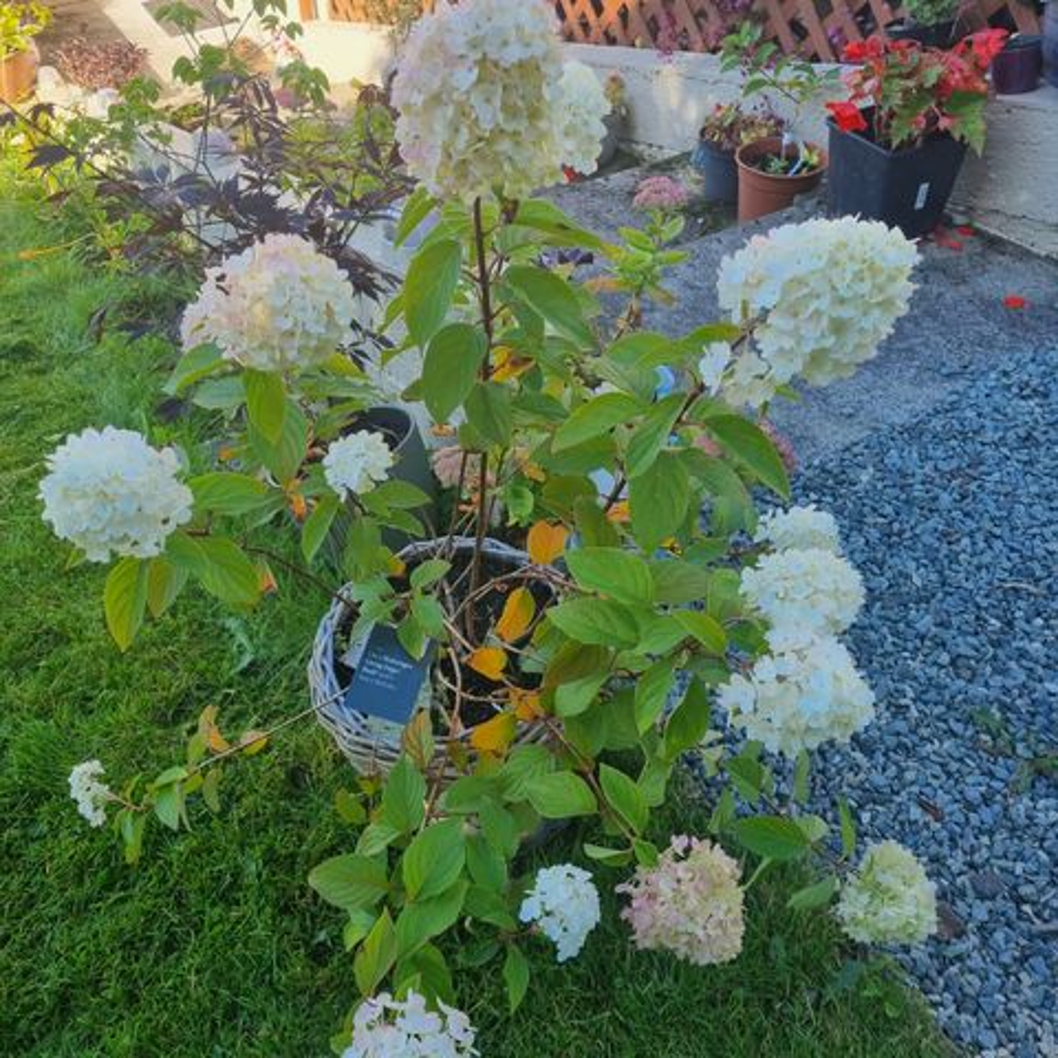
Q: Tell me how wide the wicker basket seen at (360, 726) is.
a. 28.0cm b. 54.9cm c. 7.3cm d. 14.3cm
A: a
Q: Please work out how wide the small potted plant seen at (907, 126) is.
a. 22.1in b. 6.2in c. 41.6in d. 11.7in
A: d
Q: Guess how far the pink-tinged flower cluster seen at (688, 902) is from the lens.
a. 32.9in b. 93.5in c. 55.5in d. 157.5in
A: c
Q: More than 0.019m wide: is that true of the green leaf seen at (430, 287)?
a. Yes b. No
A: a
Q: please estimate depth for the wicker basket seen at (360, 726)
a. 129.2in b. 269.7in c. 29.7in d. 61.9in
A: d
